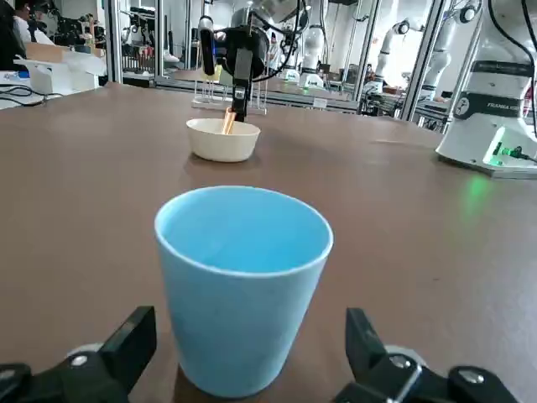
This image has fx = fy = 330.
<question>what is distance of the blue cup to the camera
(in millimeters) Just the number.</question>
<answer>179</answer>
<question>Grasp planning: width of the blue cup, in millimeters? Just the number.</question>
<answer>62</answer>
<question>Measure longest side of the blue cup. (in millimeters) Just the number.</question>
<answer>100</answer>
